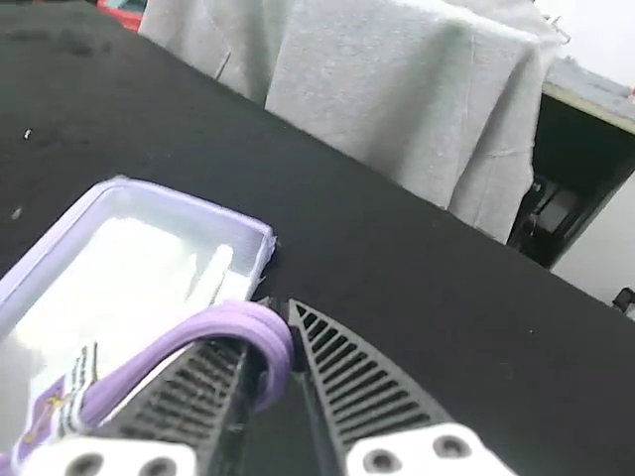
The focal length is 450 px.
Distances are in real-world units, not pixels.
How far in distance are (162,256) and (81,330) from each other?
0.07m

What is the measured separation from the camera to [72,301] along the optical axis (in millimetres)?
254

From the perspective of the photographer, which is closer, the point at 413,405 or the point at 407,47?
the point at 413,405

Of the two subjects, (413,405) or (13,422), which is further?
(13,422)

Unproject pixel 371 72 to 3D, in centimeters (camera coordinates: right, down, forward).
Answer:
(5.1, -18.4, 49.7)

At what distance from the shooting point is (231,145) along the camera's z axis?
43.9 cm

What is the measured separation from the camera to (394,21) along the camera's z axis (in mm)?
467

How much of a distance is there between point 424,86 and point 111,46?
1.208ft

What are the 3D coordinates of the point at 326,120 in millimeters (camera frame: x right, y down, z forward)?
(2, -142, 537)

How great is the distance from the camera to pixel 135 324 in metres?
0.25

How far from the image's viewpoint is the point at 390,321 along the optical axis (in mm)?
311

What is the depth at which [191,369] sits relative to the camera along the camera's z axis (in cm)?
10.1

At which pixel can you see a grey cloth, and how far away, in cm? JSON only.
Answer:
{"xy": [397, 89], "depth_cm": 49.7}

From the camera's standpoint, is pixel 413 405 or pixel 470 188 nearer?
pixel 413 405

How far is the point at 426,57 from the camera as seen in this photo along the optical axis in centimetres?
47.2

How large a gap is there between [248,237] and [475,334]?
0.18 m

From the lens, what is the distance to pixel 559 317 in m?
0.37

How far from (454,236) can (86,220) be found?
1.014 feet
